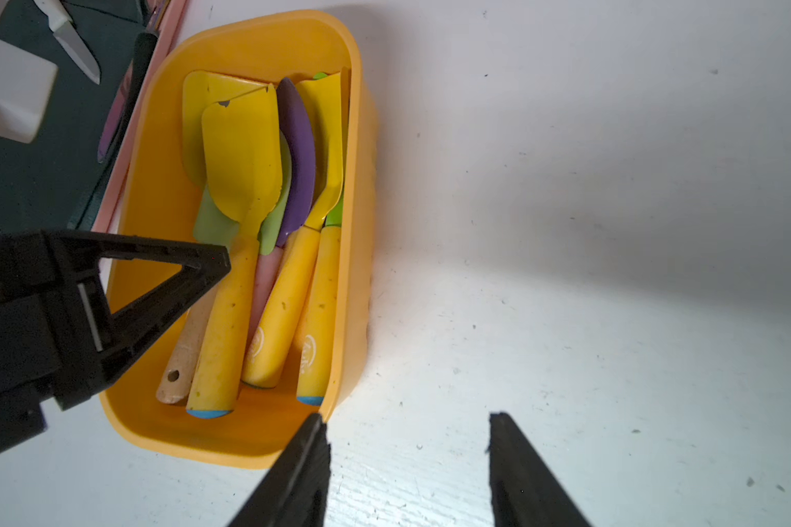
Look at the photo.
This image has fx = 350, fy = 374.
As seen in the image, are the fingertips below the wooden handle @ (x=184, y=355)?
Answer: Yes.
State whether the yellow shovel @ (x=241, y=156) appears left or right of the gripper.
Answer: Left.
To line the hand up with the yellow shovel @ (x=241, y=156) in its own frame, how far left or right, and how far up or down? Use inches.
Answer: Left 4.4in, up 1.0in.
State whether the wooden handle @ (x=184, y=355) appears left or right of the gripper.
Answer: Left.
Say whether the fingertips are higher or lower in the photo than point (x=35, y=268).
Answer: Lower.
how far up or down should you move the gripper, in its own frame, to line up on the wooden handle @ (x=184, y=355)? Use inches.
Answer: Down 3.0in.
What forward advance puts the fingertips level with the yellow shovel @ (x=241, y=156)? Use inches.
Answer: 6.8in.
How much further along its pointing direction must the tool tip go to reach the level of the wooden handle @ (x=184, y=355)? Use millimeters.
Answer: 103mm.
